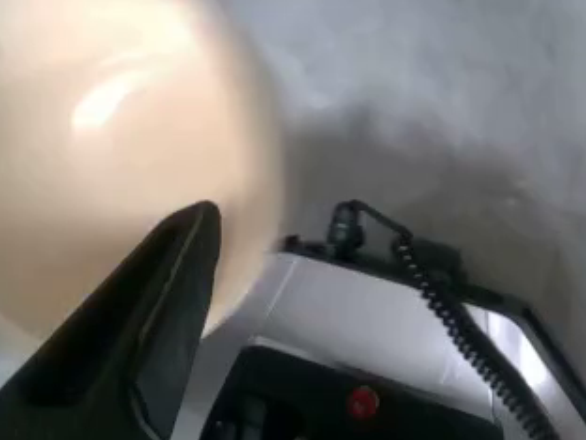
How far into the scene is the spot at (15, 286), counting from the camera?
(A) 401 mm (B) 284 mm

(B) 284 mm

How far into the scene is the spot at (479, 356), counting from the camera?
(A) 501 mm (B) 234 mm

(A) 501 mm

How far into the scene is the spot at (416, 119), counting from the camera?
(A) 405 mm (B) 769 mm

(B) 769 mm

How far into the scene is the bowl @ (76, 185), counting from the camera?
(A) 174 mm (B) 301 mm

(B) 301 mm

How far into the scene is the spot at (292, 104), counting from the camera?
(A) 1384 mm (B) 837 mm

(B) 837 mm

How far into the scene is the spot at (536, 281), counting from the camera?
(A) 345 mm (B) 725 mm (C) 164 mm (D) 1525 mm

(B) 725 mm

